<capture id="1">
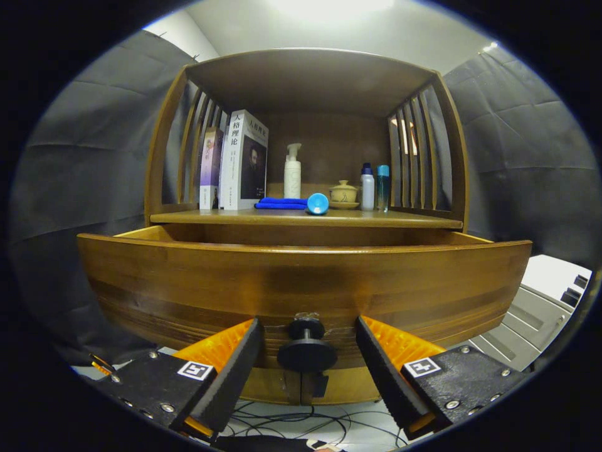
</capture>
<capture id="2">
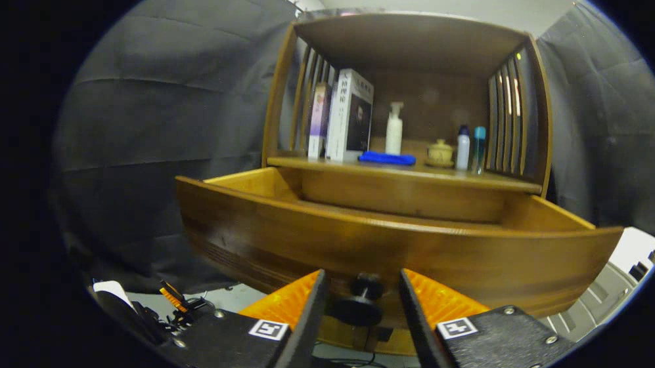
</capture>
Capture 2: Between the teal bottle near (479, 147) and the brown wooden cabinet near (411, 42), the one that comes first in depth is the brown wooden cabinet.
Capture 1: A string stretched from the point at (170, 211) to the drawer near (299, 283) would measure 341 millimeters.
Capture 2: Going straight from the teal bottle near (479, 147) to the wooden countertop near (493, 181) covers 266 millimeters.
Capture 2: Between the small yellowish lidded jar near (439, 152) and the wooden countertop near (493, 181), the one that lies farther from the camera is the small yellowish lidded jar.
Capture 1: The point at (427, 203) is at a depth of 396 millimeters.
